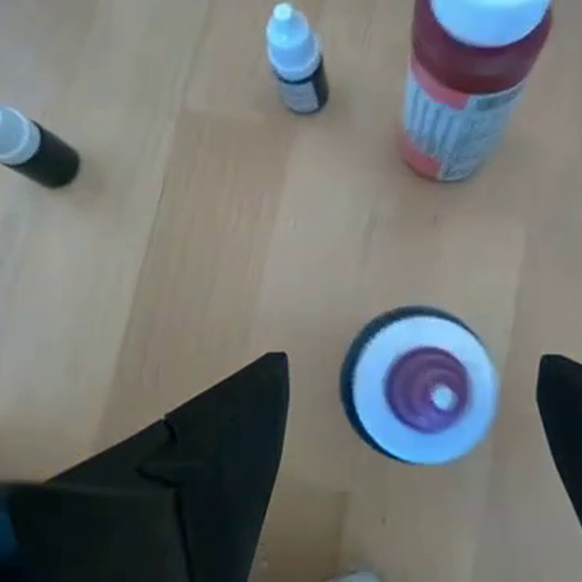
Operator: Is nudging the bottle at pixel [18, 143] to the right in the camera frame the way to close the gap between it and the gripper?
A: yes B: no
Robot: A
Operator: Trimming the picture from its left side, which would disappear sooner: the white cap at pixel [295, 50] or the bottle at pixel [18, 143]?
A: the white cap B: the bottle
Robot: B
